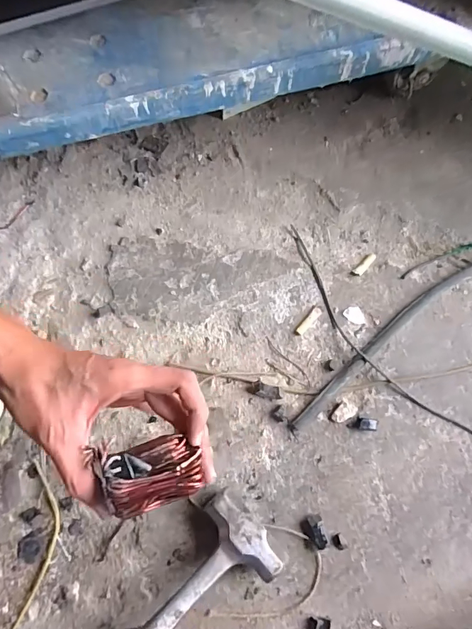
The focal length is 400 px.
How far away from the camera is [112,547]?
0.434 m

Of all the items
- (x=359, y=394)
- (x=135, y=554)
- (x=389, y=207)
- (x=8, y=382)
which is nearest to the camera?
(x=8, y=382)

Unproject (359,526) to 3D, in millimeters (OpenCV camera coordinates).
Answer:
(133, 229, 433)

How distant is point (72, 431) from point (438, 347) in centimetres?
42.3

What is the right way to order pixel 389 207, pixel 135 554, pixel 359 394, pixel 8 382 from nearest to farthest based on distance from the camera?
pixel 8 382 → pixel 135 554 → pixel 359 394 → pixel 389 207

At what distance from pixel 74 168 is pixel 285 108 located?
0.315 metres

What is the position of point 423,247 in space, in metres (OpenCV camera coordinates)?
(0.252, -0.090, 0.540)

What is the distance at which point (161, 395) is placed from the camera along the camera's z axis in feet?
0.950

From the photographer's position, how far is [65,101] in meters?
0.434

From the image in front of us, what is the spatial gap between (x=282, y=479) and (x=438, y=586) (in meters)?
0.190

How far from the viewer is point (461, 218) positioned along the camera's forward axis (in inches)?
21.51

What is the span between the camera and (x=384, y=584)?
0.418 meters

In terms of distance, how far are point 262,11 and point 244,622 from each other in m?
0.665

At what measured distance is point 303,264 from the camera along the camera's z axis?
20.51 inches

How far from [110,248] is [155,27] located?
25.8cm

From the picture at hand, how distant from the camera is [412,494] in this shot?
1.464 ft

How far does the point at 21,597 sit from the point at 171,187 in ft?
1.686

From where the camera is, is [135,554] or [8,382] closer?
[8,382]

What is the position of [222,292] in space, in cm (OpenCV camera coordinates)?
(-1.7, -2.8, 50.6)

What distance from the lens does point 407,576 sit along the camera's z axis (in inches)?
16.65

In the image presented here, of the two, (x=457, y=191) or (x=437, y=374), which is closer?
(x=437, y=374)

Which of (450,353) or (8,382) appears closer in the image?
(8,382)

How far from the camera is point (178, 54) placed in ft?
1.420
